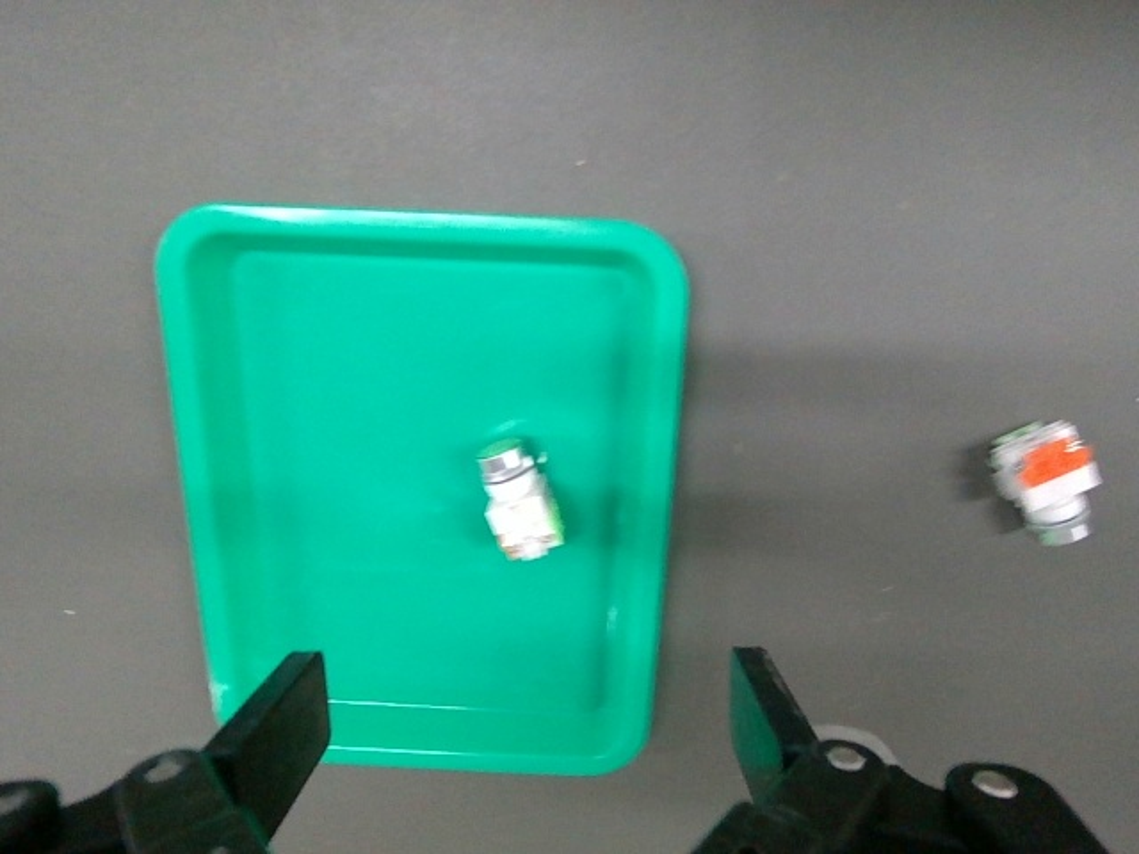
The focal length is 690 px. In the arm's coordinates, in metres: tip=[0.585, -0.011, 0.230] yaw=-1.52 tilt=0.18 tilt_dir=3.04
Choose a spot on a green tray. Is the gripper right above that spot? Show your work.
Green tray: at (353, 347)
Going straight down, the gripper lands at: (567, 435)
Error right in the image: about -0.117 m
Error up in the image: about 0.052 m
Image right, in the arm's axes = (cos(yaw), sin(yaw)) = (cos(-1.52), sin(-1.52)) = (0.051, -0.999)
Image up, in the arm's axes = (-sin(yaw), cos(yaw)) = (0.999, 0.051)
Move = error right * image right + error up * image up = -0.117 * (0.051, -0.999) + 0.052 * (0.999, 0.051) = (0.046, 0.120) m
Goal = tip + move = (0.585, -0.011) + (0.046, 0.120) = (0.631, 0.109) m
Length of the move = sqrt(0.046^2 + 0.120^2) = 0.129 m
Lined up (within 0.02 m)? 0.129 >= 0.02, so no
